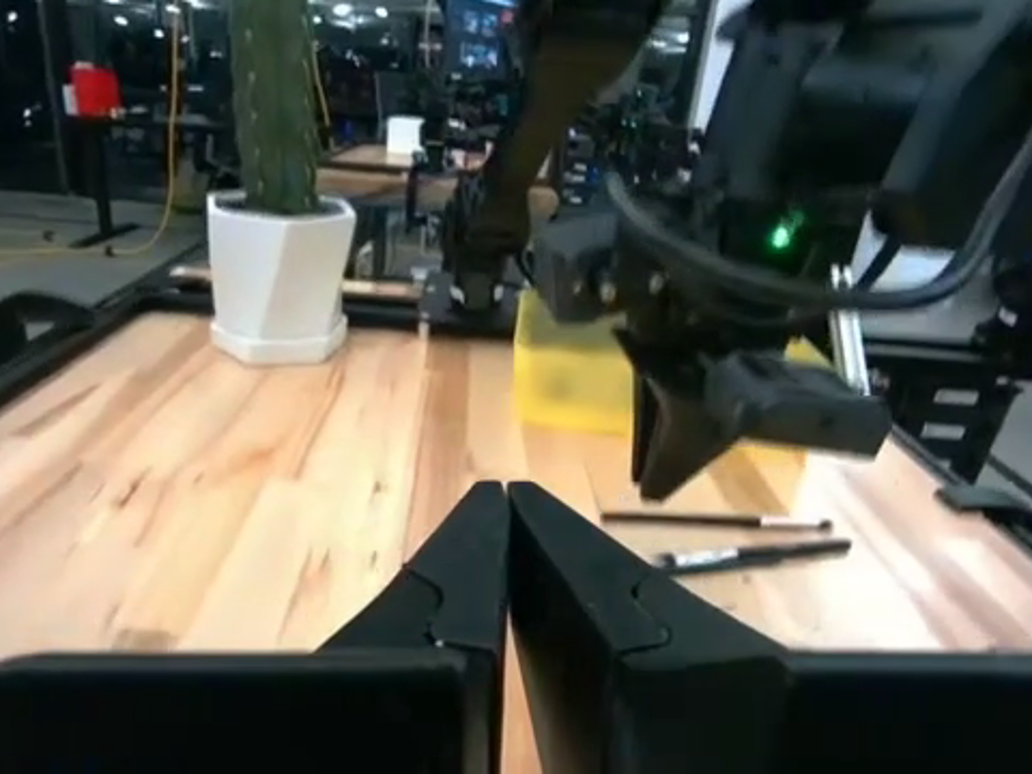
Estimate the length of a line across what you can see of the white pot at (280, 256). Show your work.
Physical size ≈ 13.6 cm
Opposite edges: (280, 218), (280, 364)
Size in the image = 364 - 218 = 146 px
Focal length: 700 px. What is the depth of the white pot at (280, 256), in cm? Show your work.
Depth = focal length * physical size / size in the image = 700 * 13.6 / 146 = 65.2 cm
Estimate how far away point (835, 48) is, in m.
0.22
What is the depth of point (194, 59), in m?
4.38
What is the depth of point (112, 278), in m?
3.82
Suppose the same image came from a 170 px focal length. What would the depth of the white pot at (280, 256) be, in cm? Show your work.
Depth = focal length * physical size / size in the image = 170 * 13.6 / 146 = 15.8 cm
